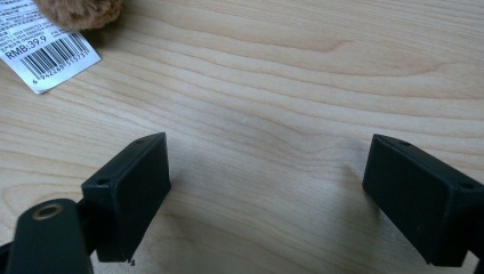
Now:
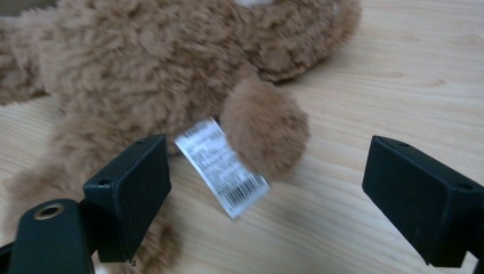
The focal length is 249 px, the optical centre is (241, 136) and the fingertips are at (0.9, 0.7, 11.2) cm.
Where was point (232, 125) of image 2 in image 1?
out of view
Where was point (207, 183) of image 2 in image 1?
out of view
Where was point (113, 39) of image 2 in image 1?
out of view
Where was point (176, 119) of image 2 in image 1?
out of view
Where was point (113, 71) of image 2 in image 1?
out of view
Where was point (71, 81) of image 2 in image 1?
out of view
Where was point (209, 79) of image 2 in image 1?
out of view
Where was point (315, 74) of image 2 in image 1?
out of view
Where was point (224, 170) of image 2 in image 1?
[18, 25]
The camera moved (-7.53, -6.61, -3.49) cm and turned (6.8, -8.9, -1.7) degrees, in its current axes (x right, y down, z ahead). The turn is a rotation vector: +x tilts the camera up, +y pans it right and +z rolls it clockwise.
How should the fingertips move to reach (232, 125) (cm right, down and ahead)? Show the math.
Match in image 1: out of view, so can't triangulate
Estimated depth ≈ 16.9 cm
Right of the camera = (x - centre x) · depth / focal length = (232 - 241) · 16.9 / 249 = -0.6 cm
Down from the camera = (y - centre y) · depth / focal length = (125 - 136) · 16.9 / 249 = -0.7 cm
From the fingertips = (right, down, depth) - fingertips = (-0.6, -0.7, 16.9) - (0.9, 0.7, 11.2) = (-1.5, -1.4, 5.7) cm
Would the fingertips close on that exact spot? no
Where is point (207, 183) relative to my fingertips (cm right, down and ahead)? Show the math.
Match in image 1: out of view, so can't triangulate
Estimated depth ≈ 17.5 cm
Right of the camera = (x - centre x) · depth / focal length = (207 - 241) · 17.5 / 249 = -2.4 cm
Down from the camera = (y - centre y) · depth / focal length = (183 - 136) · 17.5 / 249 = 3.3 cm
From the fingertips = (right, down, depth) - fingertips = (-2.4, 3.3, 17.5) - (0.9, 0.7, 11.2) = (-3.3, 2.6, 6.3) cm
Would the fingertips close on that exact spot? no
